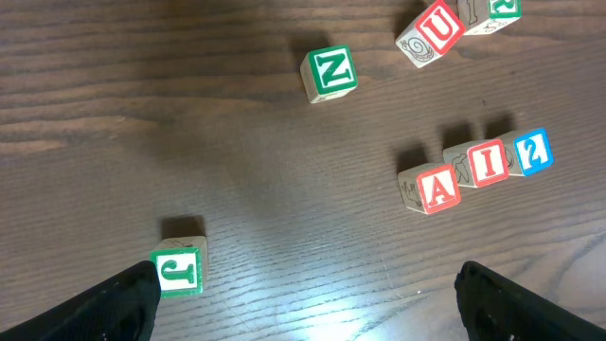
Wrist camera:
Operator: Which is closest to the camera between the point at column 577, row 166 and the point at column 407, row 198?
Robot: the point at column 407, row 198
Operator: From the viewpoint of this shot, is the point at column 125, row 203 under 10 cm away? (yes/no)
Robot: no
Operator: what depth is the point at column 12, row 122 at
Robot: 19.6 cm
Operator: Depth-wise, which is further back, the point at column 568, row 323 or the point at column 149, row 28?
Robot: the point at column 149, row 28
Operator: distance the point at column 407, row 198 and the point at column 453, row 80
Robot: 10.6 cm
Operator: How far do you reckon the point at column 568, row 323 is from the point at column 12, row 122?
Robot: 28.3 cm
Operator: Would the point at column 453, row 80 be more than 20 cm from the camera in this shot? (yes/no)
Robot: yes
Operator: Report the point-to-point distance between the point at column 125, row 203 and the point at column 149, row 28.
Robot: 12.1 cm
